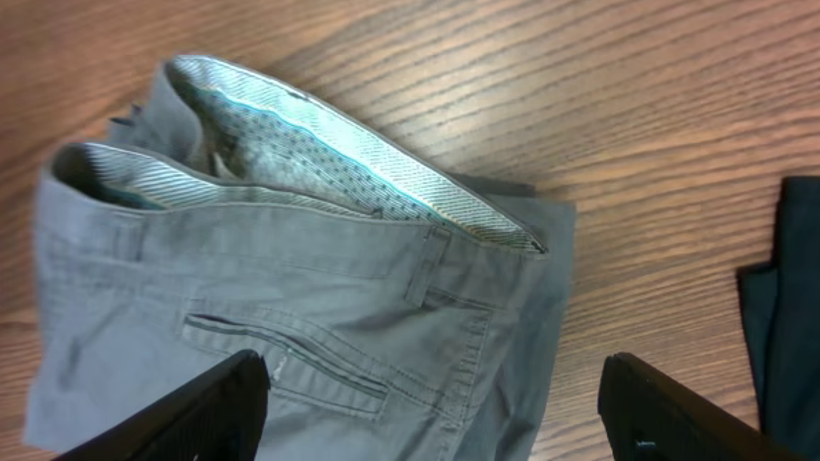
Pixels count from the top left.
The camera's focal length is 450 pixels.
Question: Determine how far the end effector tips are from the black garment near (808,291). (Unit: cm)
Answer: The fingertips are 27.8 cm from the black garment.

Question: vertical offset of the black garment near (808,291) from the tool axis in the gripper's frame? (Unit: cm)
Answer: It's 8.0 cm down.

